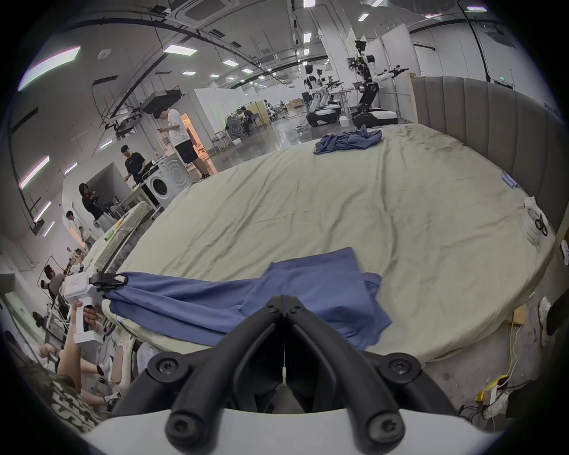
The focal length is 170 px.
The surface at 297,199 closer than the surface at 382,134? (Y/N) -> Y
The surface at 141,194 closer than the surface at 285,279? (Y/N) -> N
The surface at 165,341 closer than the surface at 394,312? (Y/N) -> N
Find the depth of the surface at 363,316. Use millimeters. No need to be exact. -> About 193 millimeters
Please determine how far apart the surface at 394,312 and the surface at 165,341 are. Use millimeters. No need to be exact. -> About 471 millimeters
